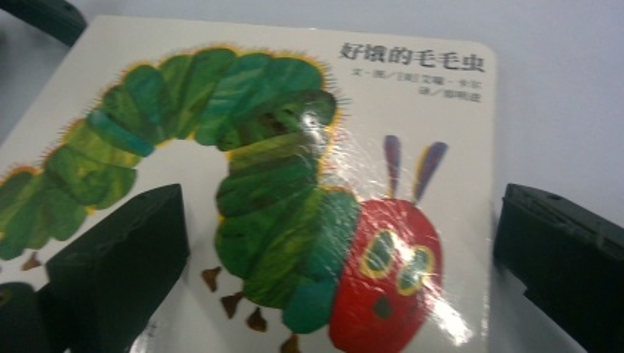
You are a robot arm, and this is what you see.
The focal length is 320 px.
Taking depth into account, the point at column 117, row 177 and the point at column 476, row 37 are 15 cm apart.
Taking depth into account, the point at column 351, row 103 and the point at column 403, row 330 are 7 cm apart.
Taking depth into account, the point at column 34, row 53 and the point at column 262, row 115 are 16 cm apart.
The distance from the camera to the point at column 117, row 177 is 11 cm.
